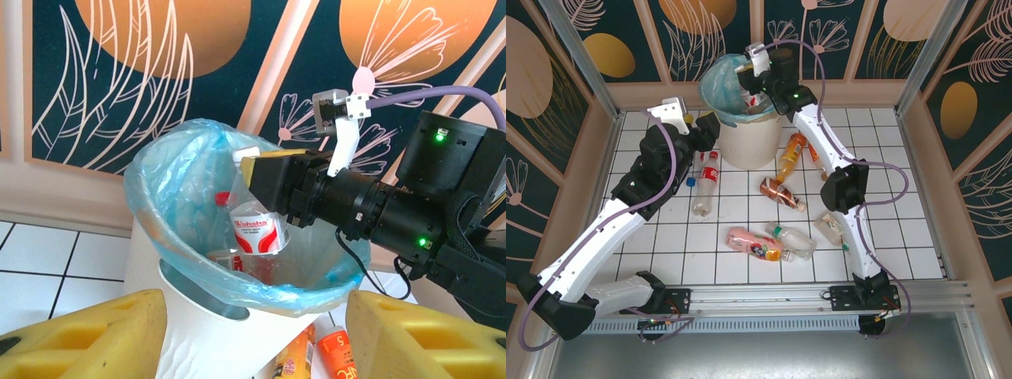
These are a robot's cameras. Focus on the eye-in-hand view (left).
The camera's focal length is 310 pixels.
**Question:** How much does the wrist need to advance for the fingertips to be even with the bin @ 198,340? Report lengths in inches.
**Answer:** About 5.2 in.

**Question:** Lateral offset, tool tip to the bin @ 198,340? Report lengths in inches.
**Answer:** Just about 2.1 in left.

